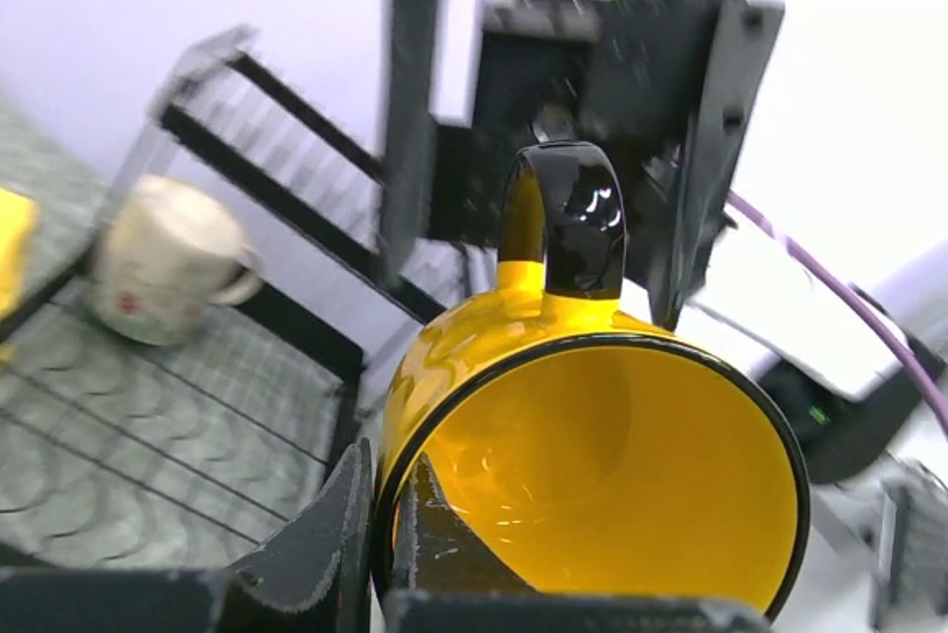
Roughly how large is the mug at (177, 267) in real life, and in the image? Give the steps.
Actual span ≈ 13.9 cm
Opposite edges: (135, 338), (218, 202)
Apparent span = √((218 - 135)² + (338 - 202)²) = 159 px
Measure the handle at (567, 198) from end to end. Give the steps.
Actual span ≈ 3.0 cm
Opposite edges: (557, 297), (573, 141)
Apparent span = √((573 - 557)² + (297 - 141)²) = 157 px
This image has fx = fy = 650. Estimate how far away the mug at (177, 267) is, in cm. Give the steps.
Depth = focal length · actual span / apparent span = 650 · 13.9 / 159 = 56.8 cm
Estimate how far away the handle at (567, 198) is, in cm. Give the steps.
Depth = focal length · actual span / apparent span = 650 · 3.0 / 157 = 12.4 cm
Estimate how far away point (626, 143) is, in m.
0.248
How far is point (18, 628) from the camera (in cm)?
3.2
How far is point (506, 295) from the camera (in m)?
0.144
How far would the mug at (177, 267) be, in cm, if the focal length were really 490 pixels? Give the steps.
Depth = focal length · actual span / apparent span = 490 · 13.9 / 159 = 42.8 cm
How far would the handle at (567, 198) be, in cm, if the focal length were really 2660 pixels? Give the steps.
Depth = focal length · actual span / apparent span = 2660 · 3.0 / 157 = 50.8 cm
